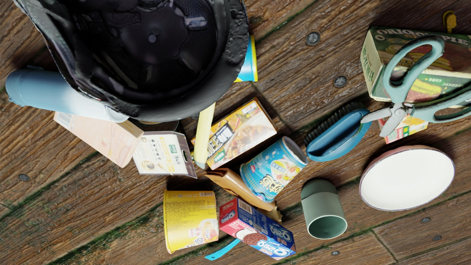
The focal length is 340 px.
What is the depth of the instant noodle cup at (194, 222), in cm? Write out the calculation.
Opposite edges: (172, 190), (172, 253)
True size across the view ~ 13.8 cm
Apparent size = 253 - 190 = 63 px
Depth = focal length * true size / apparent size = 340 * 13.8 / 63 = 74.5 cm
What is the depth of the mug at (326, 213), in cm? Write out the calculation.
Opposite edges: (313, 179), (331, 238)
True size across the view ~ 13.5 cm
Apparent size = sqrt((331 - 313)**2 + (238 - 179)**2) = 62 px
Depth = focal length * true size / apparent size = 340 * 13.5 / 62 = 74.0 cm
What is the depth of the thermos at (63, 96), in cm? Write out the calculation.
Opposite edges: (8, 96), (128, 117)
True size across the view ~ 19.0 cm
Apparent size = sqrt((128 - 8)**2 + (117 - 96)**2) = 122 px
Depth = focal length * true size / apparent size = 340 * 19.0 / 122 = 53.0 cm
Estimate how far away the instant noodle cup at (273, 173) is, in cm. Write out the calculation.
Opposite edges: (250, 190), (296, 143)
True size across the view ~ 13.0 cm
Apparent size = sqrt((296 - 250)**2 + (190 - 143)**2) = 66 px
Depth = focal length * true size / apparent size = 340 * 13.0 / 66 = 67.0 cm
